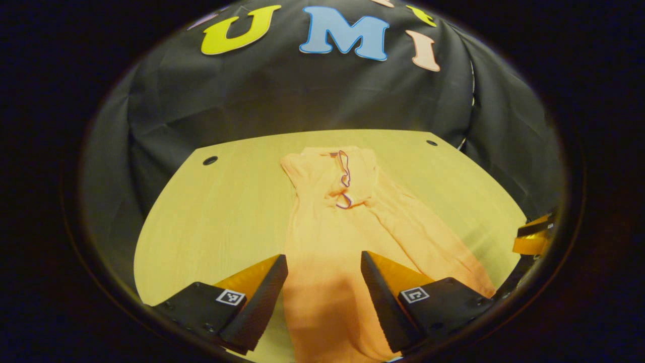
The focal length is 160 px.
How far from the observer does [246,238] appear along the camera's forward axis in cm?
23.5

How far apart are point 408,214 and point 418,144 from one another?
41.8 centimetres

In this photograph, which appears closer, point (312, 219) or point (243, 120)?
point (312, 219)

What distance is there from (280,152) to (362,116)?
1.251 feet

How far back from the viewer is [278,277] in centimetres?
10.5

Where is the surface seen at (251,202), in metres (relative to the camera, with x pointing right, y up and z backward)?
(-0.143, -0.037, -0.302)

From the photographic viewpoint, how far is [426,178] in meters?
0.365

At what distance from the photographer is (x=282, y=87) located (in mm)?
456

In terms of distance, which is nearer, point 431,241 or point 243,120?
point 431,241

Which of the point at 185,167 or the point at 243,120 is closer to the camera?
the point at 185,167

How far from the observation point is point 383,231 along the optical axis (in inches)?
9.70

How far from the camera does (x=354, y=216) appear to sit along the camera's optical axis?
0.273 m

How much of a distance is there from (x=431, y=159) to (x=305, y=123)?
48.2cm

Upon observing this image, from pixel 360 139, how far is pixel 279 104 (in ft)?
1.075

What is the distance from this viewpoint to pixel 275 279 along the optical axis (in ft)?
0.326

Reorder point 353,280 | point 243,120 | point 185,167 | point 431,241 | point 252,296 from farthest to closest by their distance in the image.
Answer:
point 243,120 → point 185,167 → point 431,241 → point 353,280 → point 252,296

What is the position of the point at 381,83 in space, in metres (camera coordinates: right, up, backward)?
(0.236, 0.466, -0.489)

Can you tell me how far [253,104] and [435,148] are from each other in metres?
0.730

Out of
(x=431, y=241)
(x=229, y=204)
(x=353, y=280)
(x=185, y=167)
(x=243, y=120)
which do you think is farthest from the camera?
(x=243, y=120)

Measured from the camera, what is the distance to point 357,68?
0.432m

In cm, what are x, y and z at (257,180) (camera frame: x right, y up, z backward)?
(-15.1, 1.5, -35.7)

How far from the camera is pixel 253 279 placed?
3.49 inches

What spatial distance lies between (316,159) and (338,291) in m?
0.330
